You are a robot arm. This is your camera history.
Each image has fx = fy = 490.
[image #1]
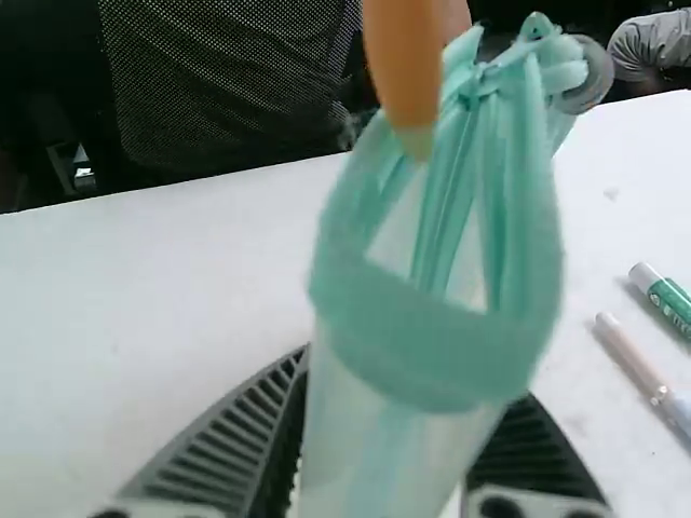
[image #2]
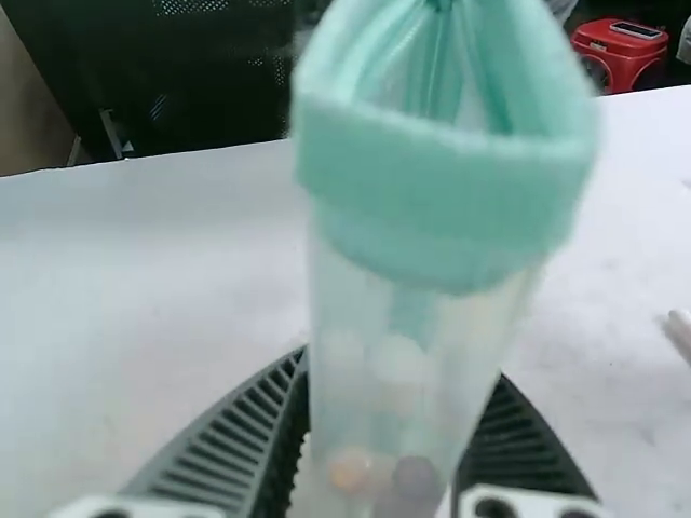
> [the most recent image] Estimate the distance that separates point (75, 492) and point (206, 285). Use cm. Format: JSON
{"value_cm": 13.7}
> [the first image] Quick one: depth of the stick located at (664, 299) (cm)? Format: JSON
{"value_cm": 31.9}
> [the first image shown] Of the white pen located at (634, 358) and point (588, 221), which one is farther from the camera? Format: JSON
{"value": "point (588, 221)"}
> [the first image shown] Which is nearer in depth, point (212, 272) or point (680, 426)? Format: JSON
{"value": "point (680, 426)"}
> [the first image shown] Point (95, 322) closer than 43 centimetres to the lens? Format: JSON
{"value": true}
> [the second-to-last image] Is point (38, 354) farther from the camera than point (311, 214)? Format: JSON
{"value": false}
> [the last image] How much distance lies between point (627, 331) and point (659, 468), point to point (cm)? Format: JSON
{"value_cm": 8.5}
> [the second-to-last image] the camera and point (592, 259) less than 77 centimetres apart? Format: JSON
{"value": true}
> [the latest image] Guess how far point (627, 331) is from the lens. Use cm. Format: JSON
{"value_cm": 29.2}
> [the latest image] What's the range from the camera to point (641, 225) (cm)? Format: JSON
{"value_cm": 36.7}
